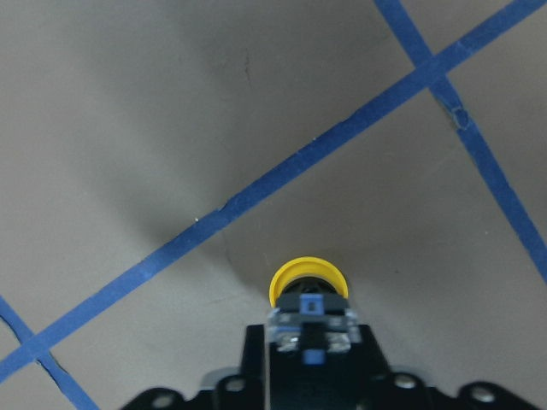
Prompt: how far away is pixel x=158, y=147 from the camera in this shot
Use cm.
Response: 18.8 cm

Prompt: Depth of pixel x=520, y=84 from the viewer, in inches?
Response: 7.0 in

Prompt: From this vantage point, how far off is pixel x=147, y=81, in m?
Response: 0.184 m

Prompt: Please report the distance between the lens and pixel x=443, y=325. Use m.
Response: 0.200 m

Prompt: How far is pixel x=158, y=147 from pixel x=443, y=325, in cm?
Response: 16.5 cm

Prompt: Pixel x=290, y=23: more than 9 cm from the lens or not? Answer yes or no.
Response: yes

